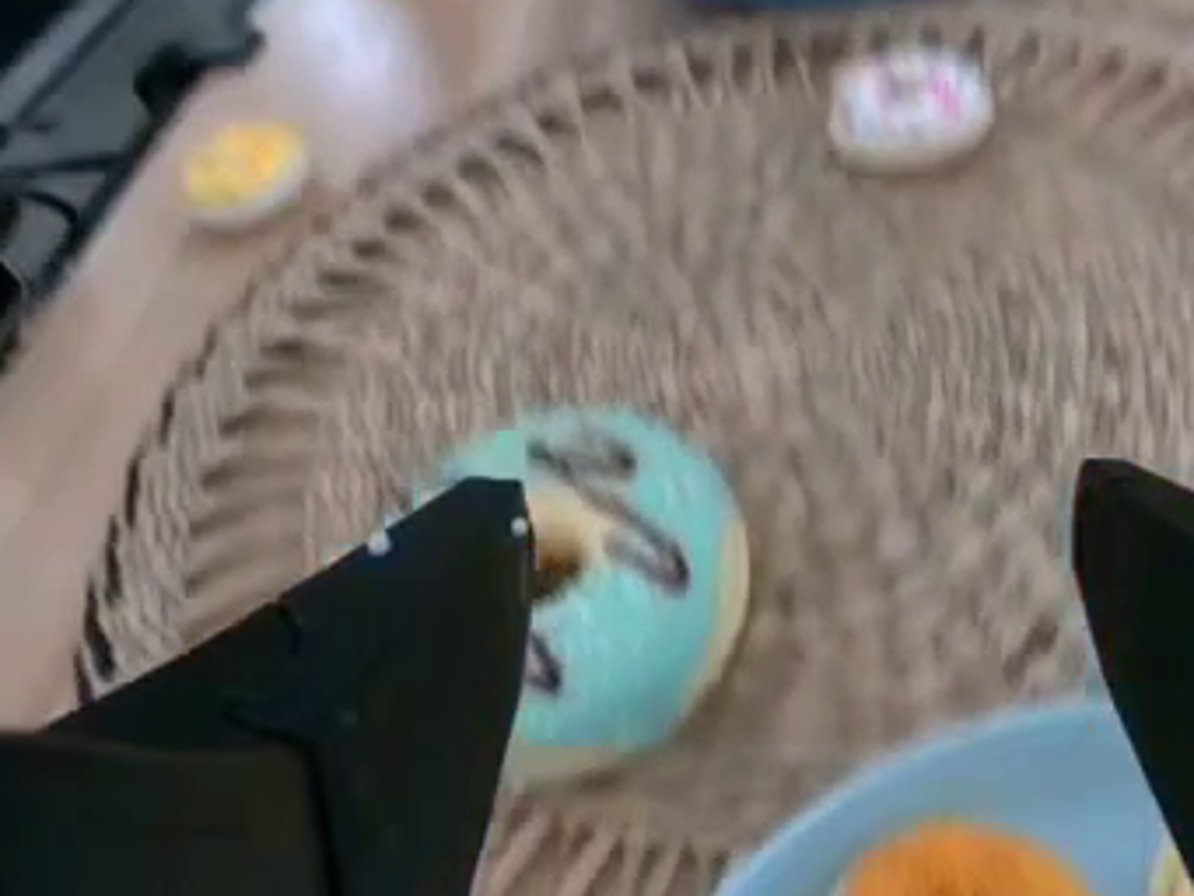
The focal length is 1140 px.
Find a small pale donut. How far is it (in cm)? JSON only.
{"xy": [915, 110], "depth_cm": 33.1}
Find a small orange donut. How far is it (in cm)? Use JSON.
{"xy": [954, 880], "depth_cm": 17.1}
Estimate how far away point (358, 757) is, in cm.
6.3
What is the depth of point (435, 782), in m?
0.076
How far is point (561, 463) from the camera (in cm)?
24.1
